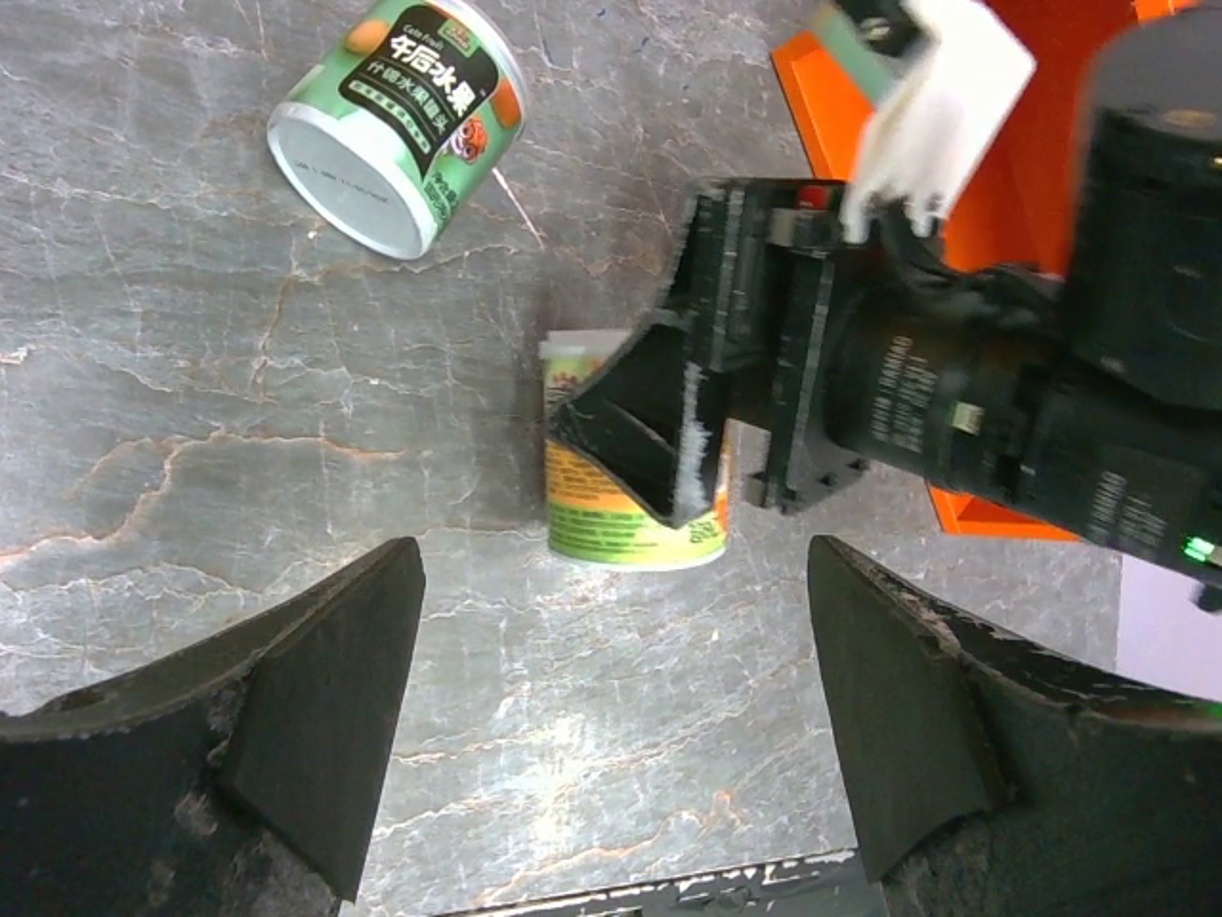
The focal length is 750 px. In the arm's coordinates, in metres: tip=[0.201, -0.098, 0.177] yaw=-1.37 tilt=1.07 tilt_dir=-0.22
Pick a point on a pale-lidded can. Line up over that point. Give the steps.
Pale-lidded can: pixel (396, 125)
Spot straight below the gripper: (345, 527)
Offset right in the picture ≈ -0.007 m (measured in the arm's xy plane; from this camera angle, the point appears right of the landing spot)
Offset up in the picture ≈ 0.128 m
Picture right, in the arm's axes = (cos(yaw), sin(yaw)) = (cos(-1.37), sin(-1.37)) = (0.199, -0.980)
Picture up, in the arm's axes = (-sin(yaw), cos(yaw)) = (0.980, 0.199)
Move = offset right · picture right + offset up · picture up = -0.007 · (0.199, -0.980) + 0.128 · (0.980, 0.199) = (0.124, 0.032) m
Goal = tip + move = (0.201, -0.098) + (0.124, 0.032) = (0.325, -0.066) m
Distance to move = √(0.124² + 0.032²) = 0.128 m
Lined up before the move (within 0.02 m)? 0.128 ≥ 0.02, so no
